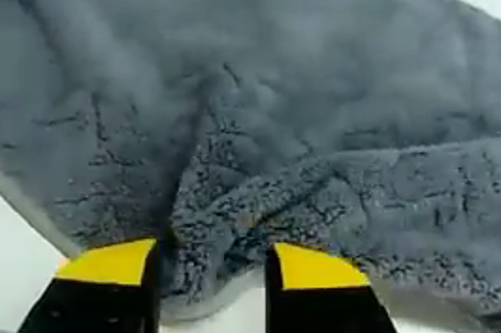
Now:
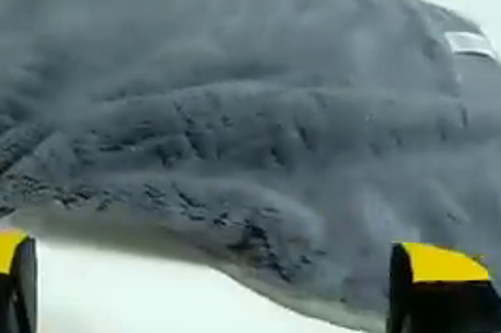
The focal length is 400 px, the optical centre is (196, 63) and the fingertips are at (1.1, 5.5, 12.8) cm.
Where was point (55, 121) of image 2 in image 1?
[328, 162]
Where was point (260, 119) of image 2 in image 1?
out of view
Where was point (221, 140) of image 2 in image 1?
[488, 206]
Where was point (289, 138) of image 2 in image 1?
out of view
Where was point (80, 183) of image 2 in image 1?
[370, 245]
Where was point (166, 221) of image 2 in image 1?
[448, 291]
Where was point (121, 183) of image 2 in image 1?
[409, 248]
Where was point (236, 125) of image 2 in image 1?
out of view
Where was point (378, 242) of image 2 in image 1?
out of view
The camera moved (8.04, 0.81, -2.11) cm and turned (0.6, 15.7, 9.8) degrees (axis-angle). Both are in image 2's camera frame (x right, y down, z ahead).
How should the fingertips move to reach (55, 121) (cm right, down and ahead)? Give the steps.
Same point in image 1: (328, 162)
Lens distortion: too large to triangulate
Depth ≈ 17.4 cm
Right of the camera ≈ -6.5 cm
Down from the camera ≈ 2.6 cm
Offset = (right, down, depth) - fingertips = (-6.5, 2.6, 17.4) - (1.1, 5.5, 12.8) = (-7.6, -2.9, 4.6) cm
Between the fingers? no
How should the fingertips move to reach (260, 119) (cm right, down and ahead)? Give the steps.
Same point in image 1: out of view, so can't triangulate
Depth ≈ 17.9 cm
Right of the camera = (x - centre x) × depth / focal length = (260 - 196) × 17.9 / 400 = 2.9 cm
Down from the camera = (y - centre y) × depth / focal length = (119 - 63) × 17.9 / 400 = 2.5 cm
Offset = (right, down, depth) - fingertips = (2.9, 2.5, 17.9) - (1.1, 5.5, 12.8) = (1.8, -3.0, 5.1) cm
Between the fingers? no
